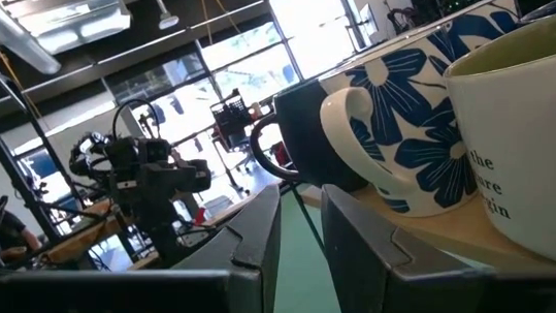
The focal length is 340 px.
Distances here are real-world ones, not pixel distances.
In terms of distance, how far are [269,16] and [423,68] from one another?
4167mm

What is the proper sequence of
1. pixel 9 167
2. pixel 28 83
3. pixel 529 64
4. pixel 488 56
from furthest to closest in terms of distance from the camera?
1. pixel 28 83
2. pixel 9 167
3. pixel 488 56
4. pixel 529 64

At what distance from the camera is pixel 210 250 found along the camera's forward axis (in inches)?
2.57

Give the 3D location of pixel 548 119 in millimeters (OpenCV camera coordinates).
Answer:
(89, -12, 109)

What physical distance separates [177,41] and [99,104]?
109.9cm

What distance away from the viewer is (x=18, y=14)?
2724 mm

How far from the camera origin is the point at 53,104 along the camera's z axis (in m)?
3.46

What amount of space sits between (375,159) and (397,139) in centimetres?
1.6

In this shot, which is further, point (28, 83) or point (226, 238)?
point (28, 83)

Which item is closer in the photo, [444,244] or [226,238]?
[226,238]

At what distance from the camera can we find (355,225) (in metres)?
0.08

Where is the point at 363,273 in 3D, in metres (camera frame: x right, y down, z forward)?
(0.018, 0.024, 0.070)

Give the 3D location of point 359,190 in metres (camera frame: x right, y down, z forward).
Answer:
(0.069, 0.029, 0.286)

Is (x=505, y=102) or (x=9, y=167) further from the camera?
(x=9, y=167)

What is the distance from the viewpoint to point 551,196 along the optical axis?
0.12 m

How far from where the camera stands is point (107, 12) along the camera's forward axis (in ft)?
10.27

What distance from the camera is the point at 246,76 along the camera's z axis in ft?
13.10

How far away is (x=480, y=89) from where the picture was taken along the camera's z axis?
125 millimetres

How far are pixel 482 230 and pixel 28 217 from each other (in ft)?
6.98

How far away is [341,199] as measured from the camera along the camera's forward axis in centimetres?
9.2

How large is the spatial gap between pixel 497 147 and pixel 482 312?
112mm

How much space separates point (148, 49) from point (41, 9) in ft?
3.49

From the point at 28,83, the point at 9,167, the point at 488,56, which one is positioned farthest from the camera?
the point at 28,83
